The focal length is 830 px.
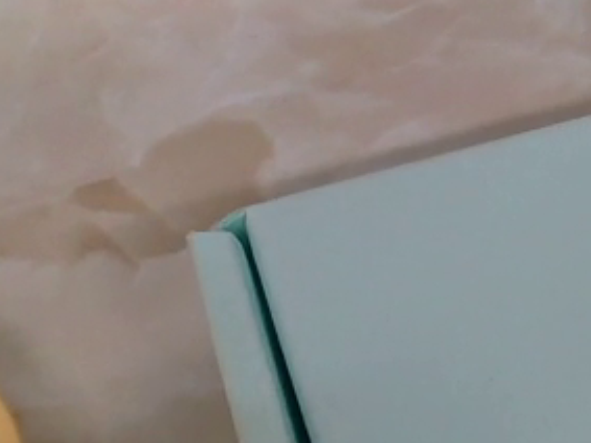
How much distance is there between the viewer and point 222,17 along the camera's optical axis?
0.189 m

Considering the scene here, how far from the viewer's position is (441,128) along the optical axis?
0.173m

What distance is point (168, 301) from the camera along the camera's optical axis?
157mm

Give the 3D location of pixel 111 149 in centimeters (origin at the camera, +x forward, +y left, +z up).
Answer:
(17.3, 3.6, 1.4)

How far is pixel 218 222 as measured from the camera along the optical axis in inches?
6.46

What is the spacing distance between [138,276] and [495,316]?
7.2cm

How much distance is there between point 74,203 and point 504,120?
0.089 metres

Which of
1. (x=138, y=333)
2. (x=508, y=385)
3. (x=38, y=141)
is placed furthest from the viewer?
(x=38, y=141)

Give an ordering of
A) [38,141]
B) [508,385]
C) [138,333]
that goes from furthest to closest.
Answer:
[38,141] > [138,333] > [508,385]

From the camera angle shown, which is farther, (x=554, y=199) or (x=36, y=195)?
(x=36, y=195)

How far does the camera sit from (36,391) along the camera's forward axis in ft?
0.491

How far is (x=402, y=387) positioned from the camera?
0.382 feet

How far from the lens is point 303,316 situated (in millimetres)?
127

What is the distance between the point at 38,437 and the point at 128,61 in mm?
81

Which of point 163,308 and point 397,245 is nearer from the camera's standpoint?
point 397,245

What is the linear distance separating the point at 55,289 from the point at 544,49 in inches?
4.51

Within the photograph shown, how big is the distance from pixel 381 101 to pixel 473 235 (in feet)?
0.196

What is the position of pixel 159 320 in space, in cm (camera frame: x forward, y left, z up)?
(15.5, 2.5, -1.9)

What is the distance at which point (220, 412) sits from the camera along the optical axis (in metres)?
0.146

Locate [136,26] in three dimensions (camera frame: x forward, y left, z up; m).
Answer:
(0.188, 0.034, 0.042)

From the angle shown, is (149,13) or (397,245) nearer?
(397,245)

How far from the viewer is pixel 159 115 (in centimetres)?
17.7

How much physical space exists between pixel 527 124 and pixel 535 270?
6.1cm
